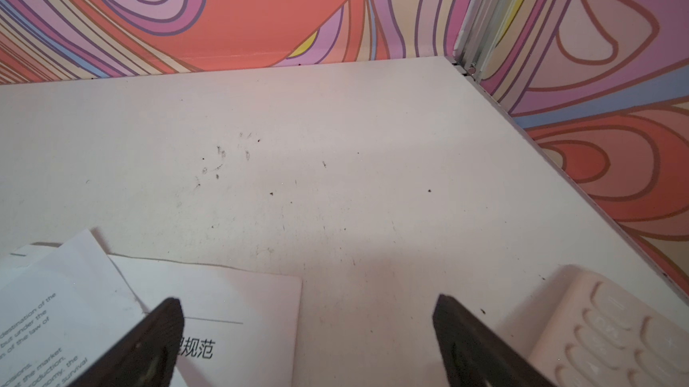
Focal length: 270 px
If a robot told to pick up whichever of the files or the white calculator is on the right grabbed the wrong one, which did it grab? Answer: the files
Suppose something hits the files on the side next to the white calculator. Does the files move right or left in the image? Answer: left
